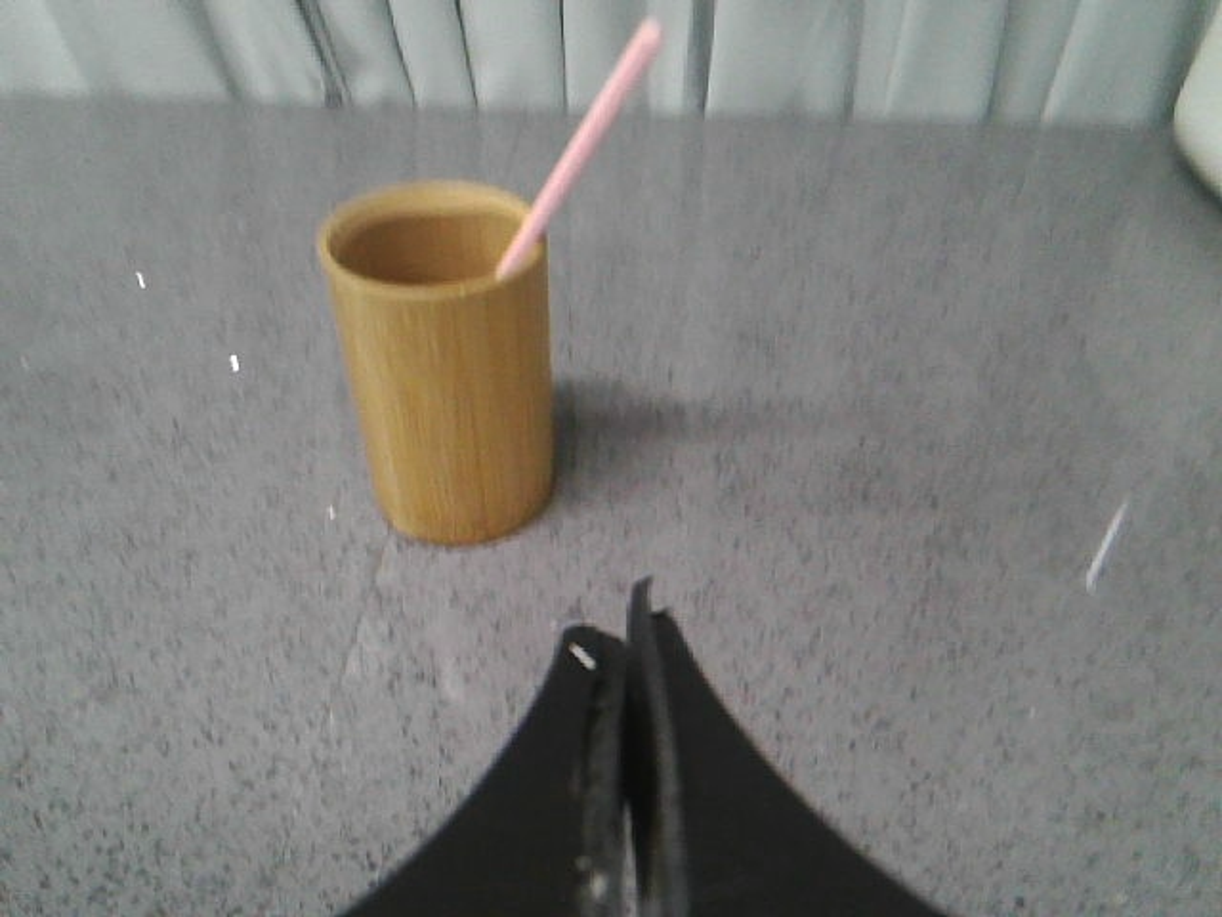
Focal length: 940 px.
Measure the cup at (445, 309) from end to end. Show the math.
Actual span ~ 14.6 cm
Endpoints: (416, 184), (499, 535)
Span in pixels = sqrt((499 - 416)**2 + (535 - 184)**2) = 361 px
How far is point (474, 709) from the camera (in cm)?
34.2
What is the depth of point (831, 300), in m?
0.53
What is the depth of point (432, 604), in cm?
37.6
